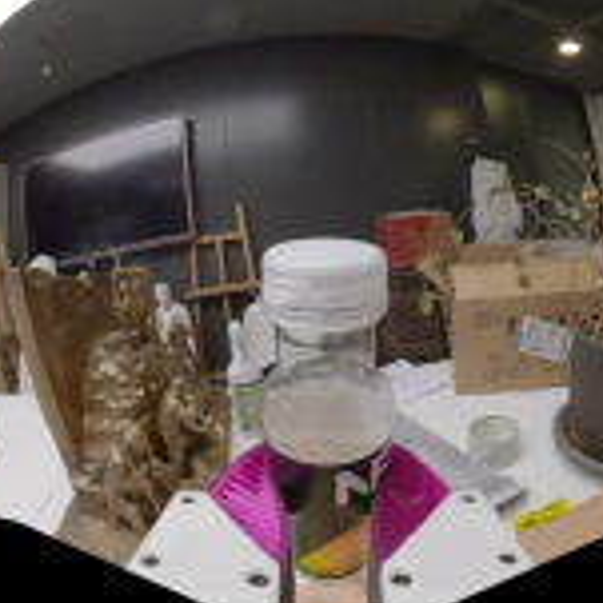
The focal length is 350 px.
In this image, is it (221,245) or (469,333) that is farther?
(221,245)

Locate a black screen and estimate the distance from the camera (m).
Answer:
(113, 181), 2.057 m

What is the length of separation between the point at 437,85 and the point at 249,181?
1634mm

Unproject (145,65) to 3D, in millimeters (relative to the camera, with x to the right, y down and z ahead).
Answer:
(-1245, -1803, 2007)

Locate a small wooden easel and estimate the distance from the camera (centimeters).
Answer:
(217, 261), 225.3 centimeters

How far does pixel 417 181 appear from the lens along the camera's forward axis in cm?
226.3

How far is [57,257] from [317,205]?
76.62 inches

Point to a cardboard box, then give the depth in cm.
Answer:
(521, 309), 60.1 cm

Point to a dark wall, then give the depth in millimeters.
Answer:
[361, 121], 2186 millimeters

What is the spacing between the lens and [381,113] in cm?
218.6

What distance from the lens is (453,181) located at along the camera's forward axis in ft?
7.475

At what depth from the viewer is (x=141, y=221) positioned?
6.924 feet

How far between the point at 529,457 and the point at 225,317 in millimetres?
2056

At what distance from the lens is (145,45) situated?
5.725 ft

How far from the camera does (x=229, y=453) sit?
57.8cm

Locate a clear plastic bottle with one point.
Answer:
(325,361)

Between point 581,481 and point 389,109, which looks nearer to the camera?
point 581,481

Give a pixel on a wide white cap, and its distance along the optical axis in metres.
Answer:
(325, 277), 0.086 metres

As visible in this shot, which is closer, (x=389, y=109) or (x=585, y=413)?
(x=585, y=413)

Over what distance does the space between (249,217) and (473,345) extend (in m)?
1.835

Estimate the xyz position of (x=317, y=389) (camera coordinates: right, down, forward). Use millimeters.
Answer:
(4, 25, 97)

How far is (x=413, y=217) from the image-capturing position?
73.34 inches

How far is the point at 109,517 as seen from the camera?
13.52 inches
